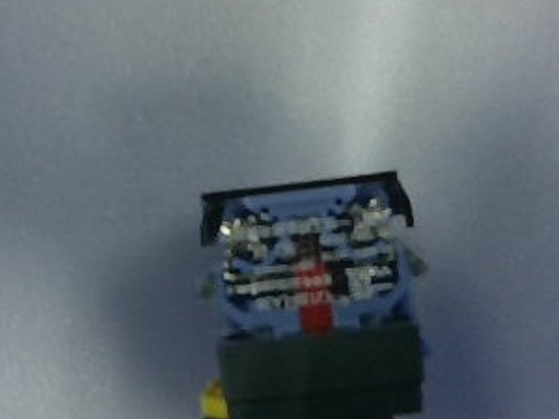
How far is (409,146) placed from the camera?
0.638 feet

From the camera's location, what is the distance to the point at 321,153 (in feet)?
0.640

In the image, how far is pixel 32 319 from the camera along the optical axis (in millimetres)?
203

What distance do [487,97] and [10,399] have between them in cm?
13.1

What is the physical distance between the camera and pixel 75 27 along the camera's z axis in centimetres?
18.7

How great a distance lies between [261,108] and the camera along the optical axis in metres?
0.192

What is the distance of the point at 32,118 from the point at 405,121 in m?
0.083

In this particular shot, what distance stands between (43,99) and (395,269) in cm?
8.9

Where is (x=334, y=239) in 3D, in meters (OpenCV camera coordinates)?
(0.010, 0.005, 0.154)

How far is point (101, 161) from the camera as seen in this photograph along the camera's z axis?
195 mm

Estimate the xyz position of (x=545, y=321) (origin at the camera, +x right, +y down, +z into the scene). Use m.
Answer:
(0.062, 0.026, 0.204)

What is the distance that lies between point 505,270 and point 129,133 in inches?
3.61

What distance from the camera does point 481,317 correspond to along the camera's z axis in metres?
0.204

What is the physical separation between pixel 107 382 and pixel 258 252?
73 millimetres

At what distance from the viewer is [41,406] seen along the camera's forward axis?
0.208m

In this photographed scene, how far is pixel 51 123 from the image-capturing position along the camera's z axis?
19.2cm

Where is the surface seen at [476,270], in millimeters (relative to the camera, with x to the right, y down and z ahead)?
(45, 14, 202)

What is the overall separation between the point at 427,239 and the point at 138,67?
7.6 cm
